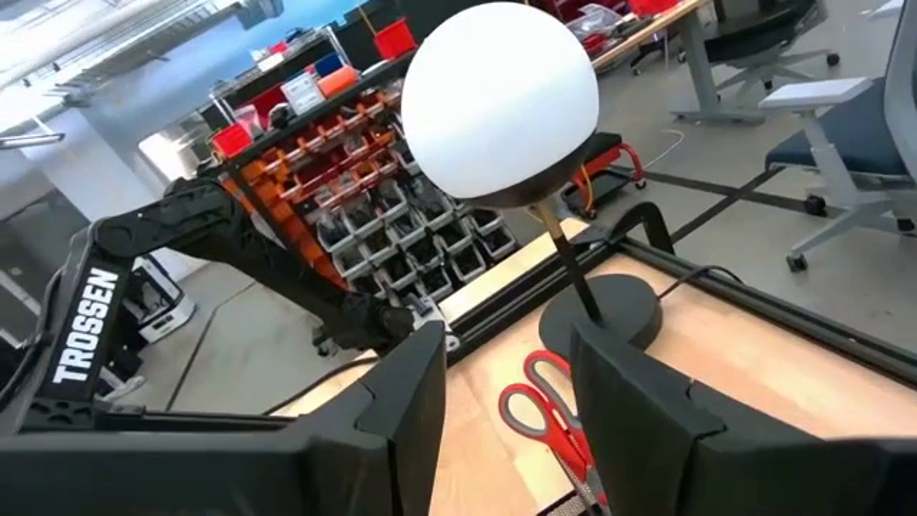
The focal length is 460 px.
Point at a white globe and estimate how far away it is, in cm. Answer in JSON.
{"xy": [502, 86], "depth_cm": 40.1}
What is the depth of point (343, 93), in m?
2.020
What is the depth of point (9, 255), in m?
4.437
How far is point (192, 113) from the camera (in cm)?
481.5
